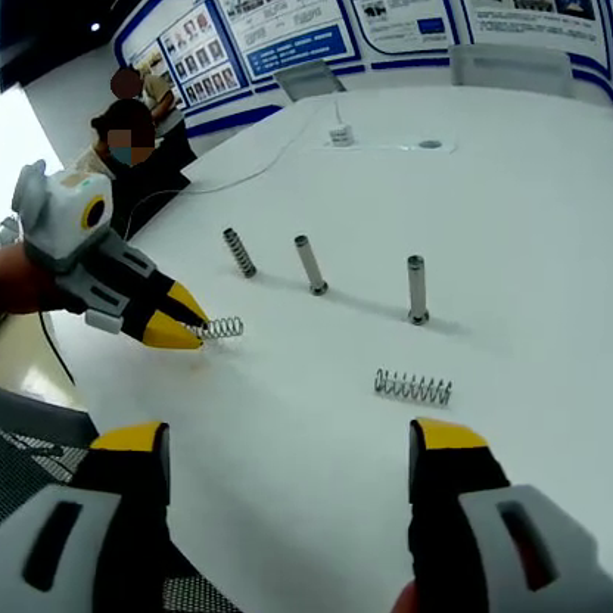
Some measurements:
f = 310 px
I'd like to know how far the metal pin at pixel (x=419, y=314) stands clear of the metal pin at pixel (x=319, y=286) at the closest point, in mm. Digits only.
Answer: 81
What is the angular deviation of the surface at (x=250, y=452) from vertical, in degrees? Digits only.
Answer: 90
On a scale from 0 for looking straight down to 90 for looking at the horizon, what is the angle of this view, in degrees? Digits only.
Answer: 46
